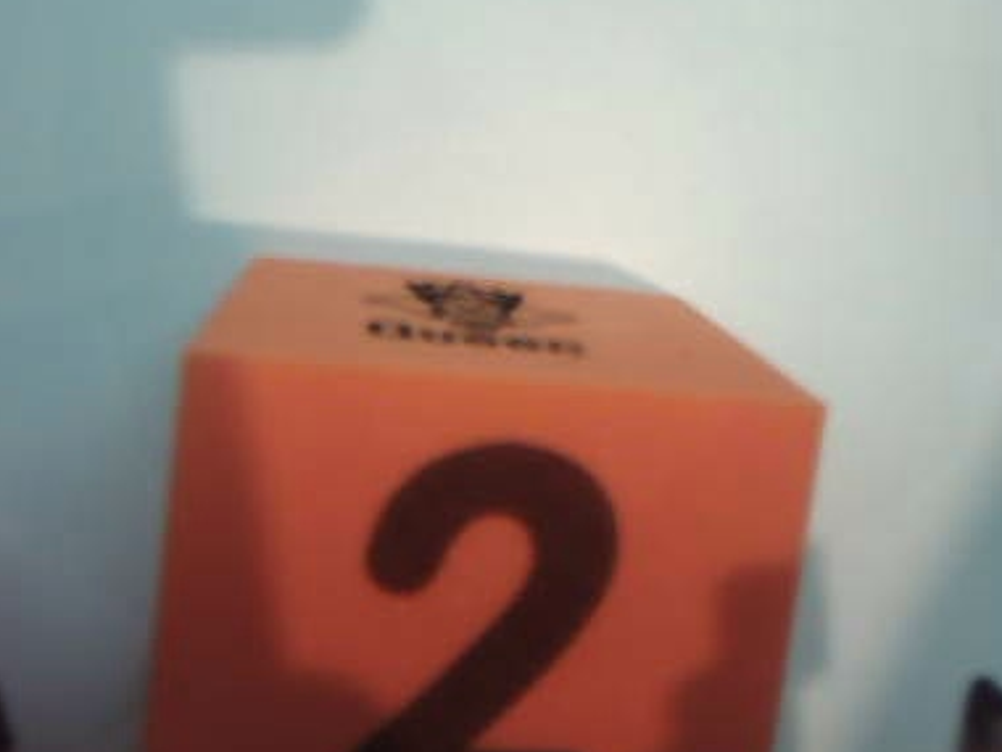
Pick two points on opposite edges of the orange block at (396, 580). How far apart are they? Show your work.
True span ≈ 5.0 cm
Endpoints: (166, 560), (788, 616)
Span in the image = √((788 - 166)² + (616 - 560)²) = 625 px
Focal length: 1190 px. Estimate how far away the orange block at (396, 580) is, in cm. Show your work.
Distance = focal length × true span / span in the image = 1190 × 5.0 / 625 = 9.5 cm
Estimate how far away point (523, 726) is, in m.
0.10
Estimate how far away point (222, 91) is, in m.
0.14
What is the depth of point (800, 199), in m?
0.15
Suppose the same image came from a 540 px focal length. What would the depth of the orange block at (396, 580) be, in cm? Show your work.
Distance = focal length × true span / span in the image = 540 × 5.0 / 625 = 4.3 cm
